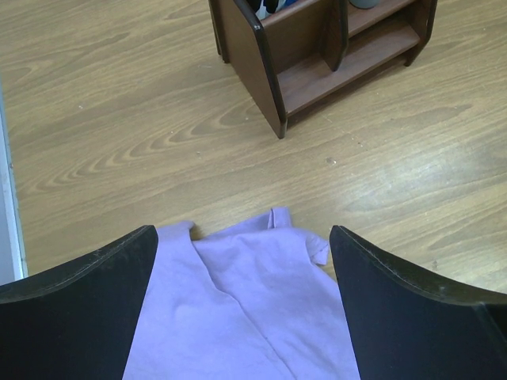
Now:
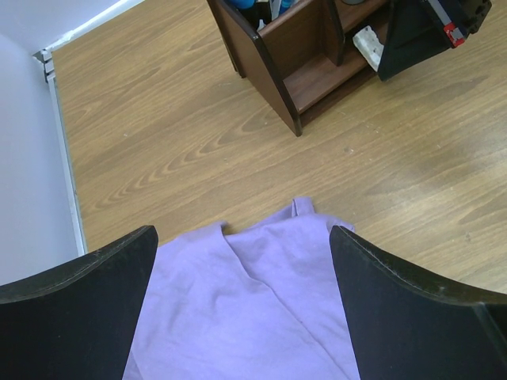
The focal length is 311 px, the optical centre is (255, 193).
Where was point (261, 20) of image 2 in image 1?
[263, 7]
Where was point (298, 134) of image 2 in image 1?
[280, 137]
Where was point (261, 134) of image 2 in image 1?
[240, 130]
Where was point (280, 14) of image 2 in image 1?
[287, 5]
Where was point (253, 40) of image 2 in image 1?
[254, 30]
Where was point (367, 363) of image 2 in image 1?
on the gripper
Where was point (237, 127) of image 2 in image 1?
[214, 118]
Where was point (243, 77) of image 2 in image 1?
[226, 62]
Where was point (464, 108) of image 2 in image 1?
[446, 134]
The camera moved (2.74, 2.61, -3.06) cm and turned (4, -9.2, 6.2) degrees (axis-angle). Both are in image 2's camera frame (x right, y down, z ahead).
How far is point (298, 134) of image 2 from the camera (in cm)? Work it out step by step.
In image 1: (280, 137)
Lens distortion: small
With the camera's turn undone = (280, 137) rotated by (-4, 9.2, -6.2) degrees = (326, 153)
Shift in x = 326 - 298 = 28 px
Pixels from centre = 326 - 255 = 71 px
Depth = (focal length * move right - pixels from centre * move ahead) / shift = (311 * 2.74 - 71 * (-3.06)) / 28 = (852.14 - (-217.26)) / 28 = 1069.4 / 28 = 38.2 cm
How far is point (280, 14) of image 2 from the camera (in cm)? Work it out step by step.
In image 1: (287, 5)
Lens distortion: small
With the camera's turn undone = (287, 5) rotated by (-4, 9.2, -6.2) degrees = (317, 24)
Shift in x = 317 - 280 = 37 px
Pixels from centre = 317 - 255 = 62 px
Depth = (focal length * move right - pixels from centre * move ahead) / shift = (311 * 2.74 - 62 * (-3.06)) / 37 = (852.14 - (-189.72)) / 37 = 1041.86 / 37 = 28.2 cm
